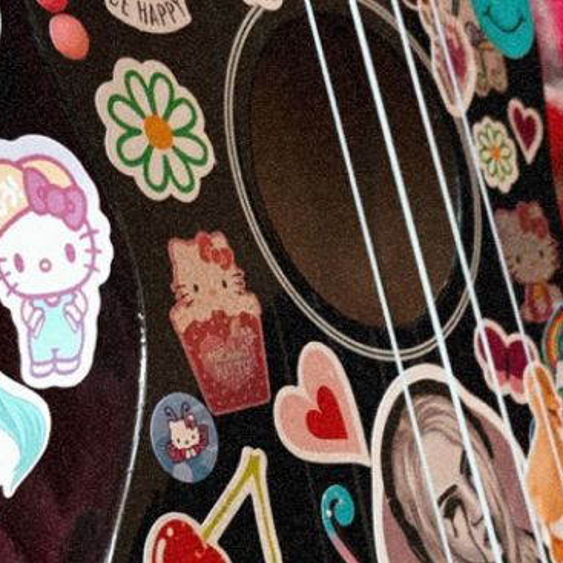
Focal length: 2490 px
depth to the ukulele body = 376mm
the sound hole maximum length = 54mm
